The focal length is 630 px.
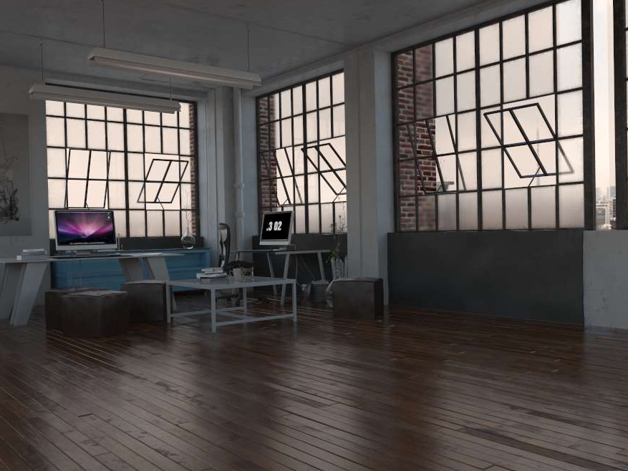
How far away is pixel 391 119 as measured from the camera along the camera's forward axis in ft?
26.4

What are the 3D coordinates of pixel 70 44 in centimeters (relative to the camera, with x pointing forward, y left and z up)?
(765, 295, 231)

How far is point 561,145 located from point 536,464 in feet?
14.8

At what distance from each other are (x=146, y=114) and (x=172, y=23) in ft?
11.0

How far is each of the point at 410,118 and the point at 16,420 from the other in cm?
589

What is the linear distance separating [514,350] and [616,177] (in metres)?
2.15

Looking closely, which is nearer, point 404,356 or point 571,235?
point 404,356

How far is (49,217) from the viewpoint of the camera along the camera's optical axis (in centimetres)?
913

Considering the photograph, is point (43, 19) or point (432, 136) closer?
point (43, 19)

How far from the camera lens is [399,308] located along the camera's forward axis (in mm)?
7531

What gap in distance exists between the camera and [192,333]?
19.4ft

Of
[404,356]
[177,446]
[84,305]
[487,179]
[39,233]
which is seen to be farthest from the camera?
[39,233]

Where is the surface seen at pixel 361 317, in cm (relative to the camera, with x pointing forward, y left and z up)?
(678, -50, -88)

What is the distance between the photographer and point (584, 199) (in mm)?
6117

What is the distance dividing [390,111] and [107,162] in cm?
441

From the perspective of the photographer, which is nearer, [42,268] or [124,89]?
[42,268]

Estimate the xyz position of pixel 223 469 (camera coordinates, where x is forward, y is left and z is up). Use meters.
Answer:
(2.48, 0.35, -0.92)

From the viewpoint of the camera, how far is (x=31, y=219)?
28.5 feet

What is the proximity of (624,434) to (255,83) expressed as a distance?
5272mm

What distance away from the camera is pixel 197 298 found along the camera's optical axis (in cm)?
917

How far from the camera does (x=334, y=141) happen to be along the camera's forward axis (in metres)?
40.6

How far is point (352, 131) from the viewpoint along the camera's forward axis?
26.9ft

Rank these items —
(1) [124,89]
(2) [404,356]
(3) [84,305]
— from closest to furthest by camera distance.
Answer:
1. (2) [404,356]
2. (3) [84,305]
3. (1) [124,89]
